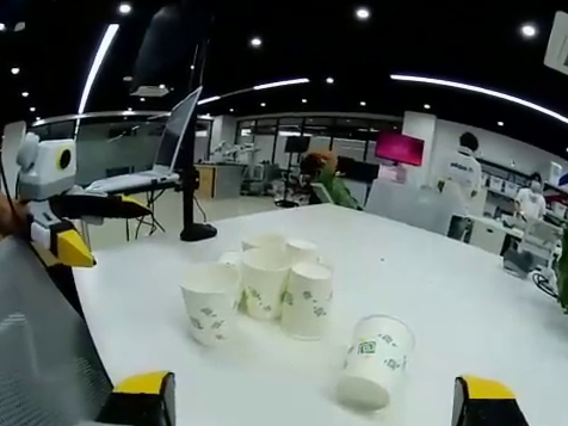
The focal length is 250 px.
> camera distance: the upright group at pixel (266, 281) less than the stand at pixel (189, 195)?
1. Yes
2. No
1. Yes
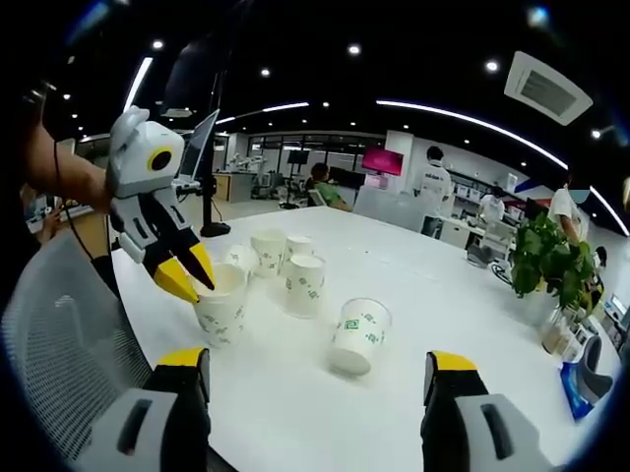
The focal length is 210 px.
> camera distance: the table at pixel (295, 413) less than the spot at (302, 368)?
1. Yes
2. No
1. Yes
